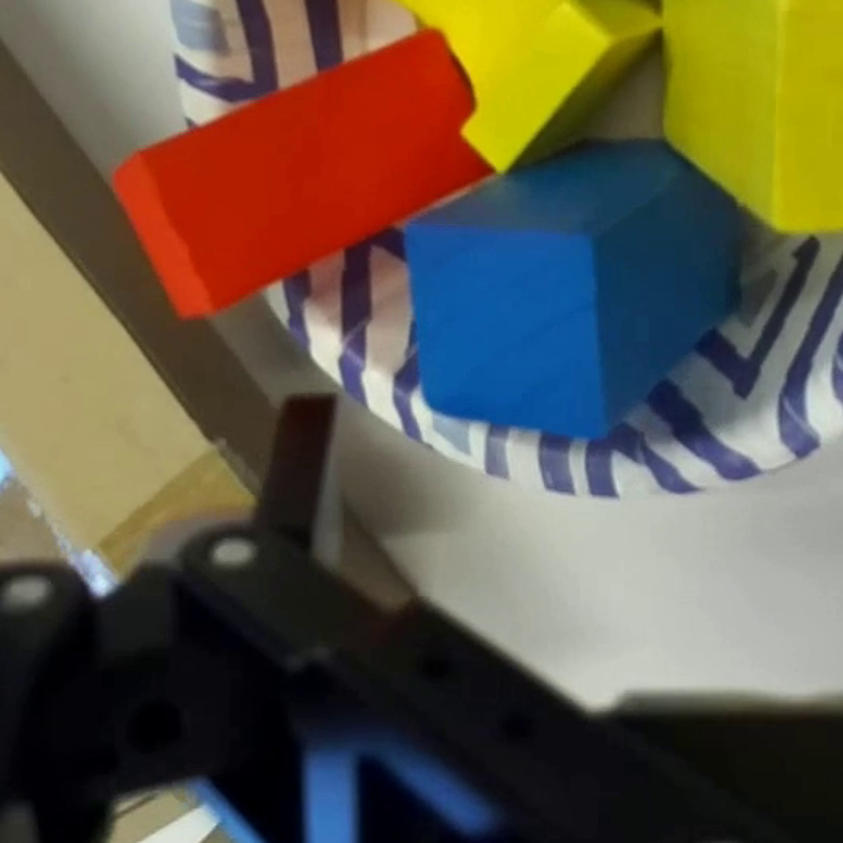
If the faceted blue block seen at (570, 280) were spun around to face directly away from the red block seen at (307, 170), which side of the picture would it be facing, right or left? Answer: right
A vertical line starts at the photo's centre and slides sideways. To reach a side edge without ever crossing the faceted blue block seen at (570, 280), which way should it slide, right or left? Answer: left
